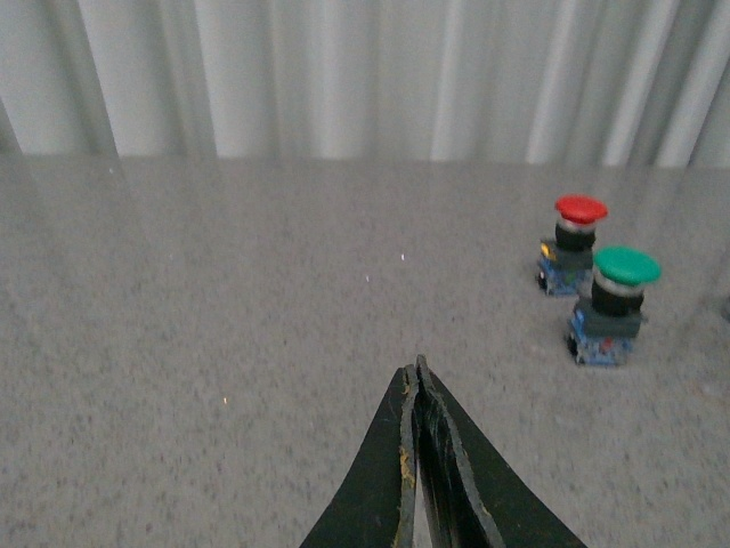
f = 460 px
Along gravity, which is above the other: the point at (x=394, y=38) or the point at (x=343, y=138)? the point at (x=394, y=38)
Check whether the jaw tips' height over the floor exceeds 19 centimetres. no
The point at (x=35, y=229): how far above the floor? 0.0 centimetres
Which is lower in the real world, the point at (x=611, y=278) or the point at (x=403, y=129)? the point at (x=403, y=129)
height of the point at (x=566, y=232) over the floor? 5.5 centimetres
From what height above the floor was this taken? 20.7 centimetres
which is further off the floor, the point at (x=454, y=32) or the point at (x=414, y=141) the point at (x=454, y=32)
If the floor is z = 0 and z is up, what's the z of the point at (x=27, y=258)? 0.0 centimetres
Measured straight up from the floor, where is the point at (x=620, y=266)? 7.3 centimetres
